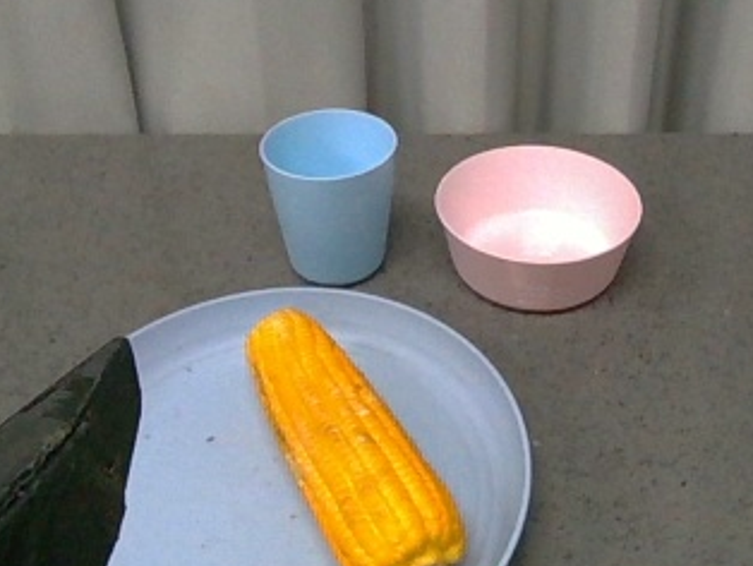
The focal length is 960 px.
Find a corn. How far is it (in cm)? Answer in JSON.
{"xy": [380, 502], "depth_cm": 36.9}
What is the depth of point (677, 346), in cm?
51.5
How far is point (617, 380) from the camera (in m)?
0.494
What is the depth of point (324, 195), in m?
0.518
